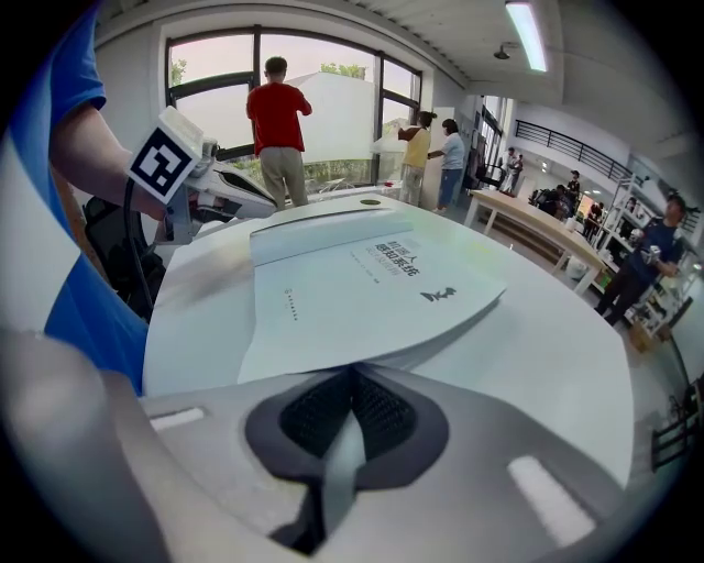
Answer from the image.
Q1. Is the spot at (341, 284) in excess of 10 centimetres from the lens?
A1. Yes

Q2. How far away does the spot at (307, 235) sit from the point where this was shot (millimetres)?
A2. 226 millimetres

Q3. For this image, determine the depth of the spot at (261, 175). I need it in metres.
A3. 1.682 metres

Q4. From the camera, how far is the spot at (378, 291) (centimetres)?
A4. 15.2 centimetres

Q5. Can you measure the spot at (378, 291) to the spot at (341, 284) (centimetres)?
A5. 3.6 centimetres

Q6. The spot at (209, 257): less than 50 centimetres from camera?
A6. Yes

